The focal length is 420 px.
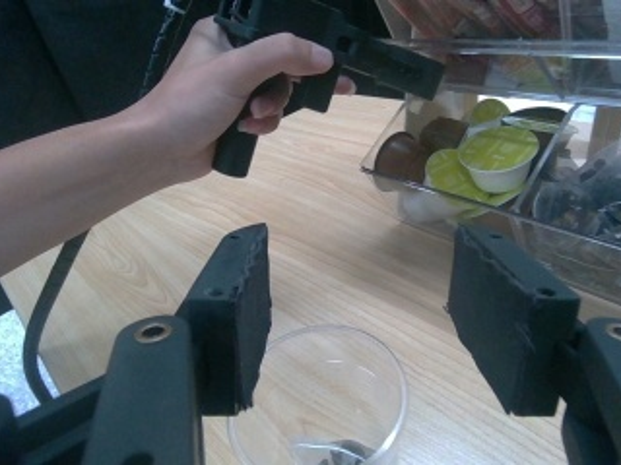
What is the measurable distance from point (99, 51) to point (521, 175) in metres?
1.14

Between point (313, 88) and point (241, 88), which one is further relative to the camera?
point (313, 88)

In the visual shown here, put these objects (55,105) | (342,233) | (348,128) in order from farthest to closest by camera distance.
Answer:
(55,105), (348,128), (342,233)

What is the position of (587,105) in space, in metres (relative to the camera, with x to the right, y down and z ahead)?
(0.179, -0.083, 0.265)

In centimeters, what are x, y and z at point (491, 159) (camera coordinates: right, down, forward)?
(12.7, -5.1, 28.9)

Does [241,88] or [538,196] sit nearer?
[241,88]

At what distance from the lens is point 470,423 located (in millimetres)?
235

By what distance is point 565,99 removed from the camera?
0.27 meters

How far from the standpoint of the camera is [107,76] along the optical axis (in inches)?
44.26

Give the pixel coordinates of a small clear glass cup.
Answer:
[323, 398]

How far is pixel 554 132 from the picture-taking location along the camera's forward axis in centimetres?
28.7

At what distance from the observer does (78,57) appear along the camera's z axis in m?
1.07

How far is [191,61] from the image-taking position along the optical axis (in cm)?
24.2

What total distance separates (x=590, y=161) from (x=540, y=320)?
0.26 metres

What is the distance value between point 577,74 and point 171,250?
1.264ft

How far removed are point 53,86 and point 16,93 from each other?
81mm

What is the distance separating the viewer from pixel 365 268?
0.36 m

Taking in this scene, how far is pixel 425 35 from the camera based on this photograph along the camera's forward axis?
0.31m
